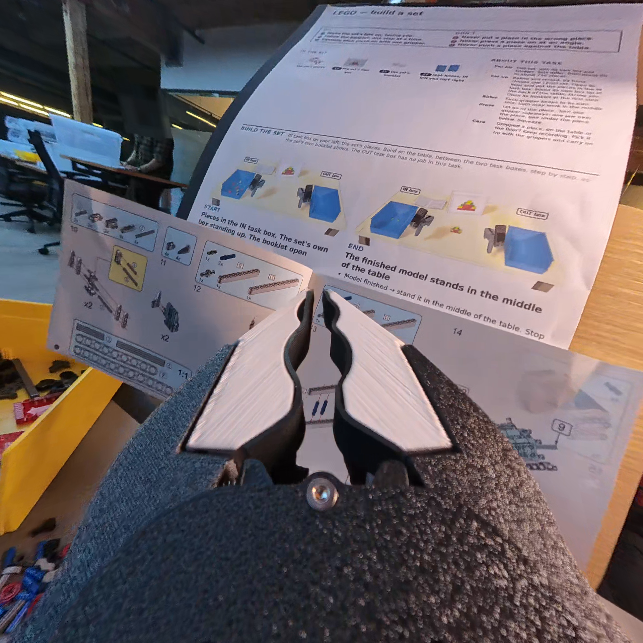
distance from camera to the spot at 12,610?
19.8 cm
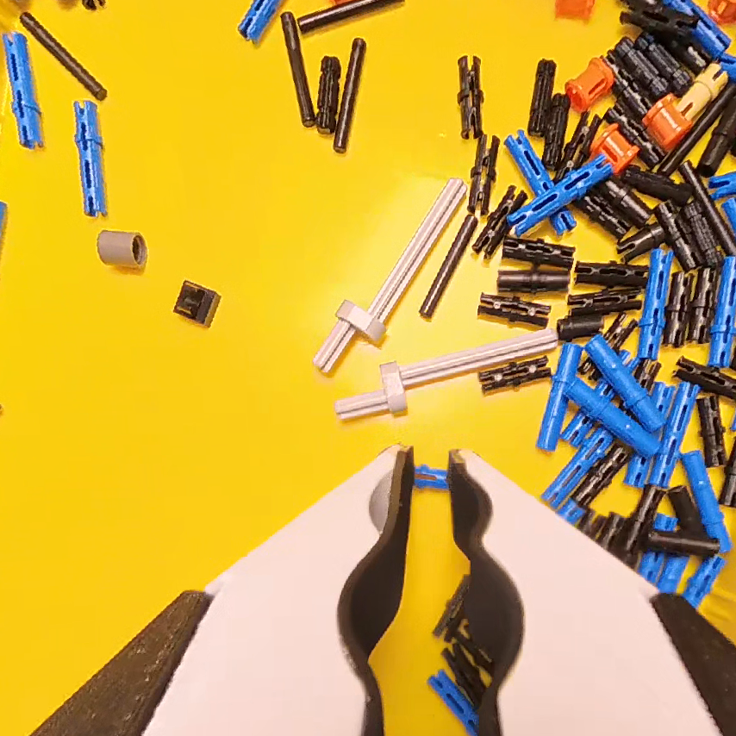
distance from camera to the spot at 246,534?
16.2 cm
